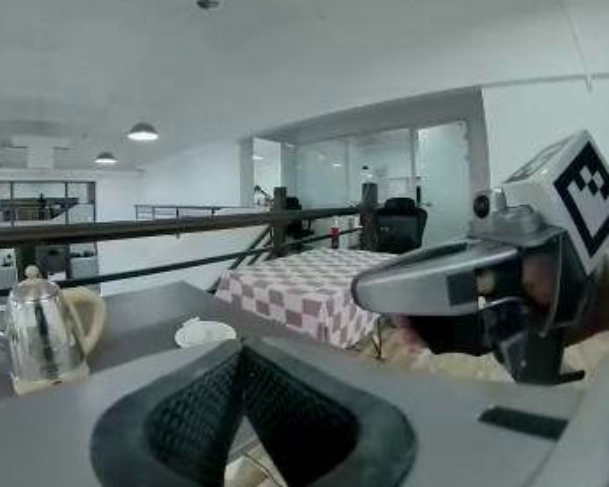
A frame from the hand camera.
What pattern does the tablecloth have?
It has a checkered pattern of pinkish and white squares.

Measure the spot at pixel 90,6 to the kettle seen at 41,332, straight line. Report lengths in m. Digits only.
3.82

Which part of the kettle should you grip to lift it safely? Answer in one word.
Handle

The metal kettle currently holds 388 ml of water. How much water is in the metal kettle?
388 ml

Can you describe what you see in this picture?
A shiny metal kettle and a white dish sit on a dark grey table beside a table with a checked cloth, with a hand-held gripper on the right and a railing, office chair and glass-walled room behind.

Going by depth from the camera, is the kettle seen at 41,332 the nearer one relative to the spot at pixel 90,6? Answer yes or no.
Yes.

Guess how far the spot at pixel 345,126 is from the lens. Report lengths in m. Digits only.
4.75

